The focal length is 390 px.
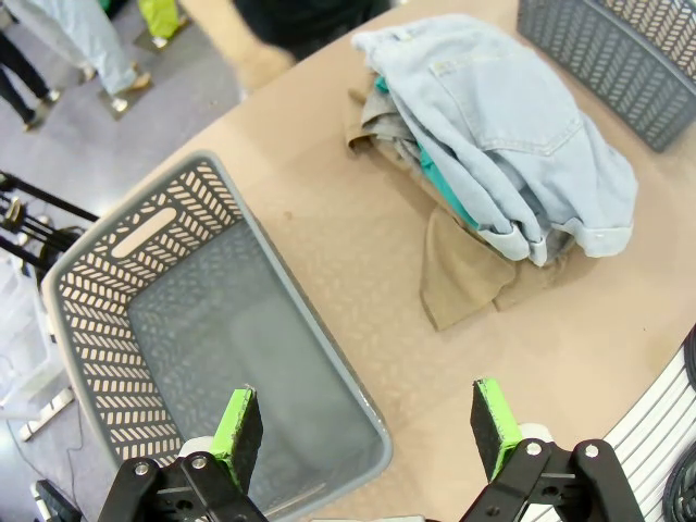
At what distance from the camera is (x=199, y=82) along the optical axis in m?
1.69

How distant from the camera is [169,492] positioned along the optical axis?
80mm

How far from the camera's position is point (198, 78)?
169.8 cm

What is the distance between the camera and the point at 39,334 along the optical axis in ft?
4.65

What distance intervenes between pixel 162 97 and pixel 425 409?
1.95m

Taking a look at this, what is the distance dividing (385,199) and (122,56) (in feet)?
6.11

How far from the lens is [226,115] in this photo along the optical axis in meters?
0.49

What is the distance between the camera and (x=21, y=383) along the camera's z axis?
125.8 cm

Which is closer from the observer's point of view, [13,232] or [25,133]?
[13,232]

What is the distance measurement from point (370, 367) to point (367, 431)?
64 millimetres

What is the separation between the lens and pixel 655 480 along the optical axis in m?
0.29

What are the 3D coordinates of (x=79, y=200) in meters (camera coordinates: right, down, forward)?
(-1.335, -0.316, 1.632)

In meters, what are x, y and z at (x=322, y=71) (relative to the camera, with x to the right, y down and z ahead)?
(-0.035, -0.259, 0.488)

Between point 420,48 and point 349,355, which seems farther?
point 349,355

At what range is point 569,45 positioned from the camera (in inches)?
15.61

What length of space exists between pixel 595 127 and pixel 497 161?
12.6cm

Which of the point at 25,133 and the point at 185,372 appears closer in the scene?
the point at 185,372

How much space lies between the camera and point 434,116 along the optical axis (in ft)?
1.01

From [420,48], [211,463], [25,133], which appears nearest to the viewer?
[211,463]

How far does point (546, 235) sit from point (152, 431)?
1.417 feet

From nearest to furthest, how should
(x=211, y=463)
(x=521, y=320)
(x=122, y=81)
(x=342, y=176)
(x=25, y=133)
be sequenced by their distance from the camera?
(x=211, y=463) < (x=521, y=320) < (x=342, y=176) < (x=122, y=81) < (x=25, y=133)

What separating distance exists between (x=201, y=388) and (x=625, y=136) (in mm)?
595

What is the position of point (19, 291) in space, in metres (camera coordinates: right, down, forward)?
(-1.636, 0.139, 1.470)
